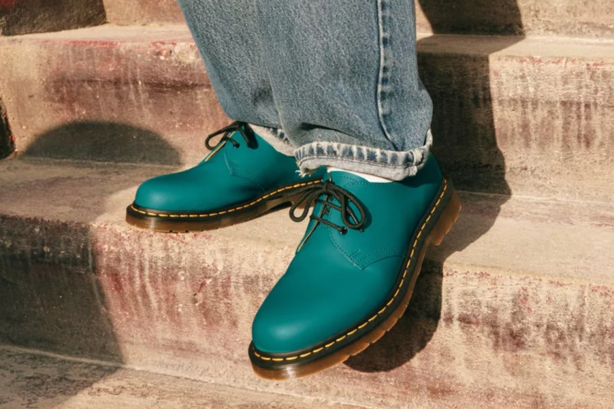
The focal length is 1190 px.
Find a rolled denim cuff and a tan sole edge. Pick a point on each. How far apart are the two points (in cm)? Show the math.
Rolled denim cuff: at (364, 159), depth ≈ 120.2 cm
Tan sole edge: at (387, 323), depth ≈ 120.5 cm
Difference in the image plane ≈ 16.8 cm
Depth difference = 120.5 - 120.2 = 0.3 cm
Total distance = √(difference in the image plane² + depth difference²) = √(16.8² + 0.3²) = 16.8 cm
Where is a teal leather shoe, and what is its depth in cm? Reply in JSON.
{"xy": [349, 270], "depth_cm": 120.1}
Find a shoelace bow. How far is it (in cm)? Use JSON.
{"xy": [340, 198], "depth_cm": 122.4}
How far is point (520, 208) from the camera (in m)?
1.433
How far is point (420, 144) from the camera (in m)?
1.218
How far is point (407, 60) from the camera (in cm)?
118.3
